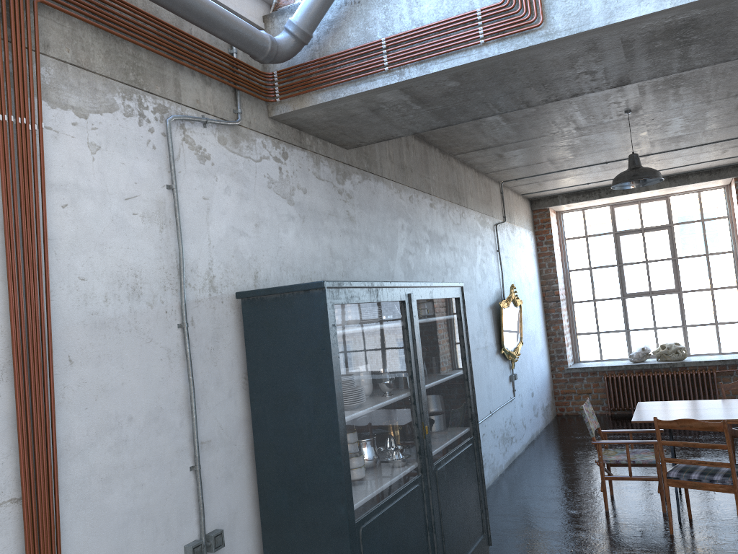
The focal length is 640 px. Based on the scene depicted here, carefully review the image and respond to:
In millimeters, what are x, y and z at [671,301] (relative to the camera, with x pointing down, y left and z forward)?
(441, -5359, 11328)

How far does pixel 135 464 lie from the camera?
2.82 meters

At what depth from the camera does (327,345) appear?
3298 millimetres

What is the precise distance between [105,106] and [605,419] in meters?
9.73

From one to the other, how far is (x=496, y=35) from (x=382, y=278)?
2432 millimetres

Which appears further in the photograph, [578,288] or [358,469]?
[578,288]

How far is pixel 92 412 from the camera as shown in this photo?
266 centimetres

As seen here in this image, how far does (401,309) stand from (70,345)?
7.21ft

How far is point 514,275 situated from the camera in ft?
32.1

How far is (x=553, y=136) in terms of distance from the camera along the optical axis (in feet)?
23.7

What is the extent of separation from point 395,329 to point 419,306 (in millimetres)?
478

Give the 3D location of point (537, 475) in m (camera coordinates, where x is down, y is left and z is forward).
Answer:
(2.37, -2.01, 7.62)

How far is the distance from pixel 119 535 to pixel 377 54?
284cm

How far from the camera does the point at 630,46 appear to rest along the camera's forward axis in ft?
11.6

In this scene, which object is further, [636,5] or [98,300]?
[636,5]

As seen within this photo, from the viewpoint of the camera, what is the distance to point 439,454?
458 cm

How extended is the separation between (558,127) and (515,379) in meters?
3.67

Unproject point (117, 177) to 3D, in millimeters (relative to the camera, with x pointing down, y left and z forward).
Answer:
(-457, 1151, 2929)

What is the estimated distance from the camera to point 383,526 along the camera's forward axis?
3.61 metres

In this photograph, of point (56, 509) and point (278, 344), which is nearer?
point (56, 509)

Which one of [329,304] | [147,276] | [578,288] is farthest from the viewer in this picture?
[578,288]

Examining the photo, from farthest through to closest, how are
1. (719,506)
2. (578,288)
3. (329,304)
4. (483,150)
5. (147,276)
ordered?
(578,288)
(483,150)
(719,506)
(329,304)
(147,276)

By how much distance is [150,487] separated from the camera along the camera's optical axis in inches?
114
